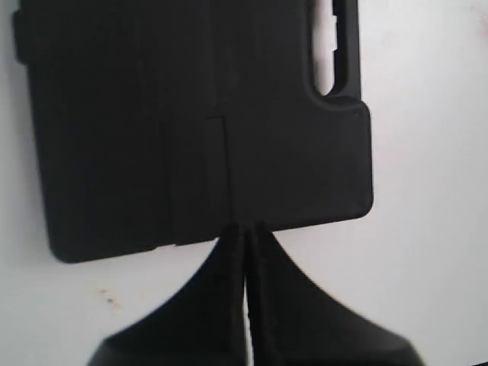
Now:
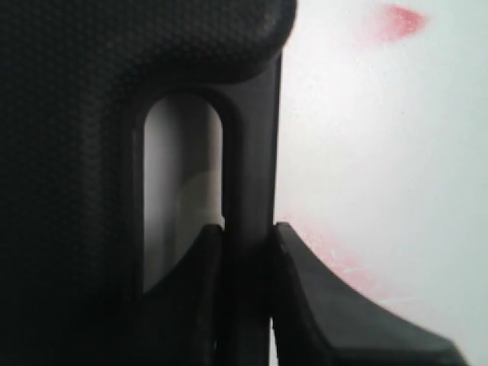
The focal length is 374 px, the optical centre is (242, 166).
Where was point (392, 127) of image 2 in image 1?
out of view
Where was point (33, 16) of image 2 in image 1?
out of view
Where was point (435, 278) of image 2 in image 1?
out of view
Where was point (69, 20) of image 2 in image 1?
out of view
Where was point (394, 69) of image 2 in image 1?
out of view
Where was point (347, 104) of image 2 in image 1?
out of view
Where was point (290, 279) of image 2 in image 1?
on the gripper
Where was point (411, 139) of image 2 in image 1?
out of view
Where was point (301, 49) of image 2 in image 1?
out of view
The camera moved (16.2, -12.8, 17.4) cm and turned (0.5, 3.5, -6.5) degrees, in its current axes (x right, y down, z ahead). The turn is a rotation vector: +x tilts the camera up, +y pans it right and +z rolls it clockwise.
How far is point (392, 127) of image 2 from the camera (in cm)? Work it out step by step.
Match in image 1: out of view, so can't triangulate
Depth ~ 15.2 cm
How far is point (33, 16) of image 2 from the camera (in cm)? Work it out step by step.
Match in image 1: out of view, so can't triangulate
Depth ~ 7.3 cm
